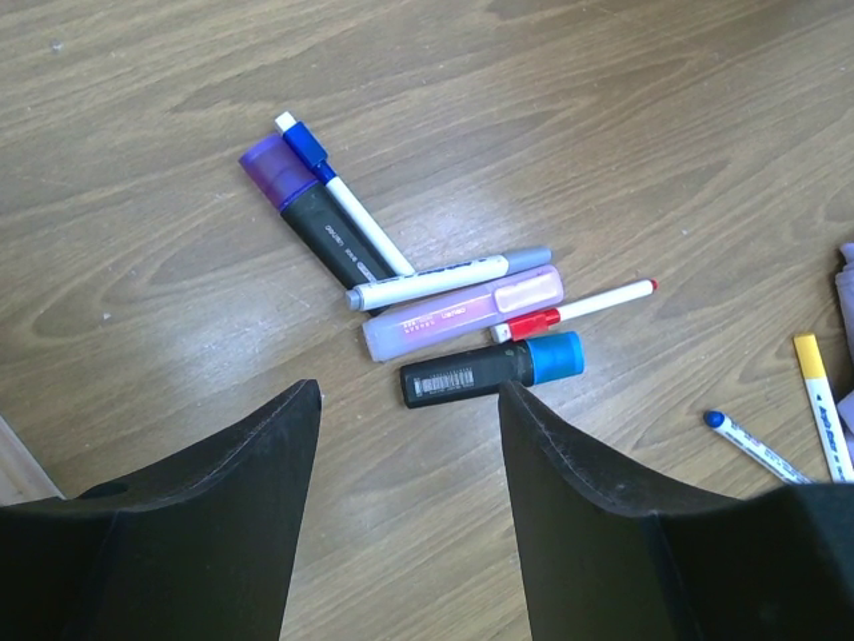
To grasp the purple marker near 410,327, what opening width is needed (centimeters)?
2.3 cm.
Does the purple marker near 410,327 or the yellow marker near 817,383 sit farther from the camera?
The yellow marker.
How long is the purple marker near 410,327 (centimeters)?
11.5 cm.
